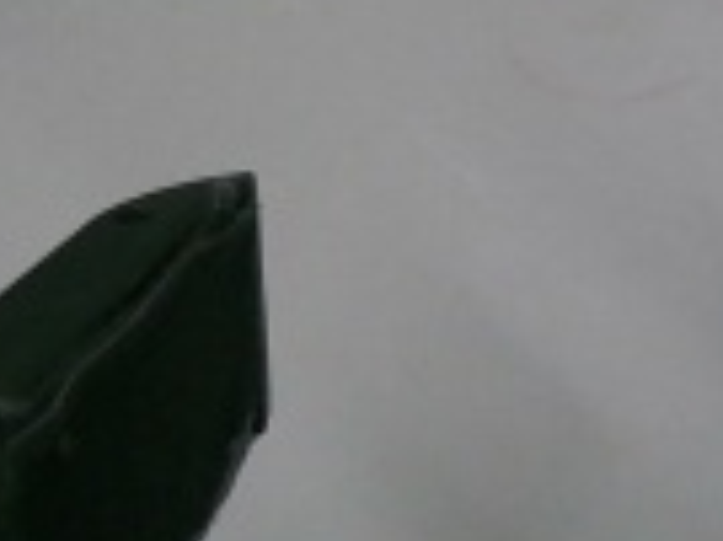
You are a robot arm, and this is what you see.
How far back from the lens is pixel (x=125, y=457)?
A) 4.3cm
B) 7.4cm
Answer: B)
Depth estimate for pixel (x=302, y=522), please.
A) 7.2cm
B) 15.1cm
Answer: B)
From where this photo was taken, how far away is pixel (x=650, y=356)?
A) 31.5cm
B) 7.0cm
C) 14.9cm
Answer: C)
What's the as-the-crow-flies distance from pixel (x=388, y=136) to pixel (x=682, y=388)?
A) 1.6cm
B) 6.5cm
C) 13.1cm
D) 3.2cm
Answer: B)
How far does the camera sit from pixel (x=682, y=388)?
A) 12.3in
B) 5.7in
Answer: B)
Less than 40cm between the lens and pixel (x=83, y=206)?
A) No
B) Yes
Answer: B)
